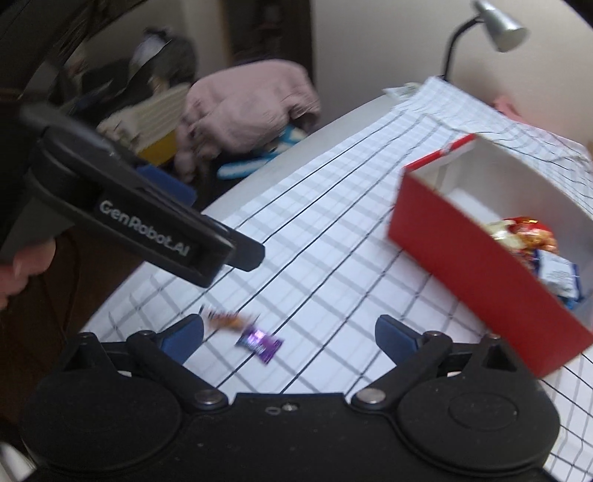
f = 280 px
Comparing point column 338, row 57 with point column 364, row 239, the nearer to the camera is point column 364, row 239.
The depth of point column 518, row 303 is 20.0 centimetres.
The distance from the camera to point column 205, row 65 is 163.7 centimetres.
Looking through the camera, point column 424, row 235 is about 28.5 centimetres away.
